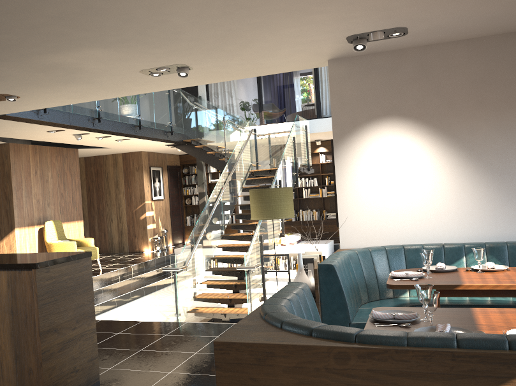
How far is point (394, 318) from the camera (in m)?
3.098
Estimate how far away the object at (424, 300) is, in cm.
307.3
